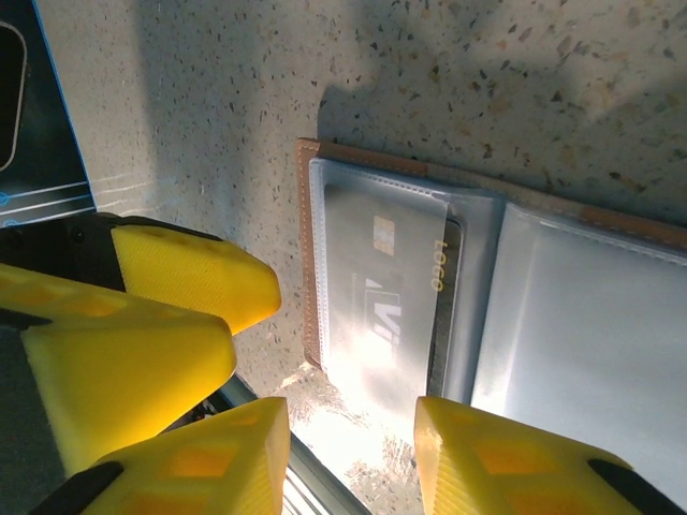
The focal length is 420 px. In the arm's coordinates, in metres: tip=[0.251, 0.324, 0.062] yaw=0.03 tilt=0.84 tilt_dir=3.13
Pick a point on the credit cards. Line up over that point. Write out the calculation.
Credit cards: at (386, 290)
Where the gripper would land: (460, 343)
Error right in the image ≈ -0.028 m
Error up in the image ≈ 0.006 m
Image right, in the arm's axes = (cos(yaw), sin(yaw)) = (cos(0.03), sin(0.03)) = (1.000, 0.030)
Image up, in the arm's axes = (-sin(yaw), cos(yaw)) = (-0.030, 1.000)
Move = error right × image right + error up × image up = -0.028 × (1.000, 0.030) + 0.006 × (-0.030, 1.000) = (-0.028, 0.005) m
Target = tip + move = (0.251, 0.324) + (-0.028, 0.005) = (0.223, 0.329) m
Distance to move = √((-0.028)² + 0.005²) = 0.028 m
Lined up to begin with (within 0.02 m)? 0.028 ≥ 0.02, so no
